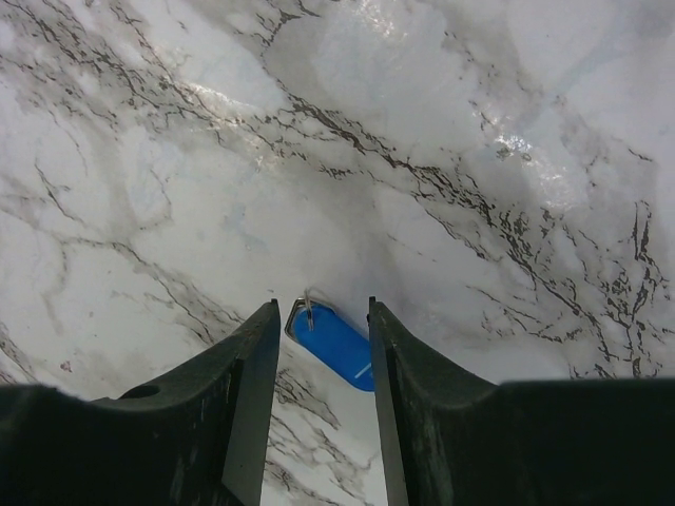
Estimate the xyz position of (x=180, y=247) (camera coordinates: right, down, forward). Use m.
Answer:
(-0.071, -0.004, 0.183)

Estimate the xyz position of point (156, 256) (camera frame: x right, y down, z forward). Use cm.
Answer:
(-8.4, 0.1, 18.8)

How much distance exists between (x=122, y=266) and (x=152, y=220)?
0.030 m

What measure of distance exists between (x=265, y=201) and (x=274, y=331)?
57 mm

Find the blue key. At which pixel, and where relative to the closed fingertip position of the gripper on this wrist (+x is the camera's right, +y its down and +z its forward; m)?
(335, 344), offset (0.004, 0.018, 0.027)

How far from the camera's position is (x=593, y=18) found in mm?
123

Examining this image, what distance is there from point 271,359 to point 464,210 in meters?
0.085

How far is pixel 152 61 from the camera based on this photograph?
15.8 centimetres

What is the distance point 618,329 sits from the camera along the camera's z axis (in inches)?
5.99

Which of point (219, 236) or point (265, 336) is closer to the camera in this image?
point (265, 336)

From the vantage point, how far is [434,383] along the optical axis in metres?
0.077

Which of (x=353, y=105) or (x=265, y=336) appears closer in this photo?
(x=265, y=336)

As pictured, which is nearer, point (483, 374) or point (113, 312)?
point (483, 374)

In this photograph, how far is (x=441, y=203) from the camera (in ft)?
0.497

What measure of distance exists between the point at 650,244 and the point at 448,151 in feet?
0.248

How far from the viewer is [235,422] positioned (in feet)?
0.277

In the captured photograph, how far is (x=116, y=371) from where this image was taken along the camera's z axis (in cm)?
21.8

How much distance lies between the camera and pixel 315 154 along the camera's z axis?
15.6cm
